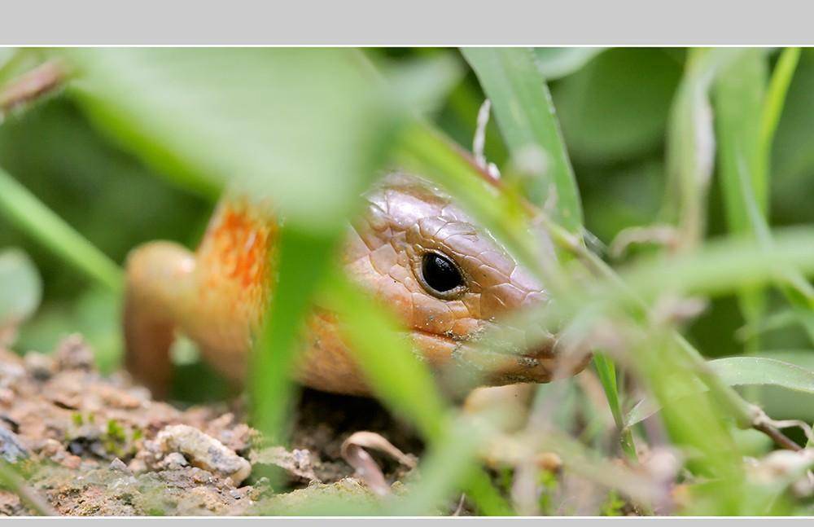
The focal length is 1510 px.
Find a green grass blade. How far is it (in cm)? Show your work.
Location: (743, 159)
Edges: (741, 56), (750, 349)
Size in pixels = √((750 − 741)² + (349 − 56)²) = 293 px
Actual size ≈ 3.2 cm
Distance = focal length × actual size / size in pixels = 1510 × 3.2 / 293 = 16.5 cm
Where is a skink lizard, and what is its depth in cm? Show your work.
Location: (374, 255)
Edges: (127, 300), (540, 284)
Size in pixels = √((540 − 127)² + (300 − 284)²) = 413 px
Actual size ≈ 4.3 cm
Distance = focal length × actual size / size in pixels = 1510 × 4.3 / 413 = 15.7 cm
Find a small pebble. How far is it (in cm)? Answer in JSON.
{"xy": [203, 451], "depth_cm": 13.5}
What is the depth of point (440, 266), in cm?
15.3
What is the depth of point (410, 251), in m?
0.155
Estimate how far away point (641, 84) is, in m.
0.207
